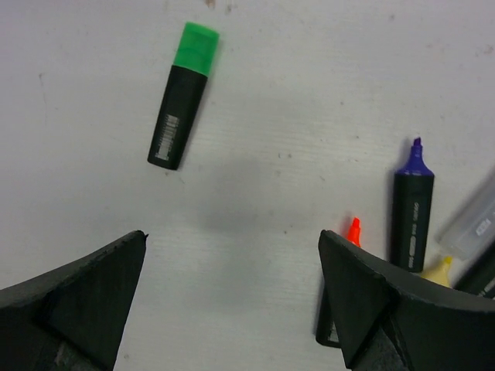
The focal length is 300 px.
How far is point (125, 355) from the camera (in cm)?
24.3
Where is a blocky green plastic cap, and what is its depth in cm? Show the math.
Position in the image: (198, 44)
Edges: (191, 68), (204, 26)
Size in the image = √((204 − 191)² + (68 − 26)²) = 44 px
Physical size ≈ 3.1 cm
Depth = focal length × physical size ÷ size in the image = 300 × 3.1 ÷ 44 = 21.1 cm
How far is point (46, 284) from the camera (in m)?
0.085
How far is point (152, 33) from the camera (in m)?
0.228
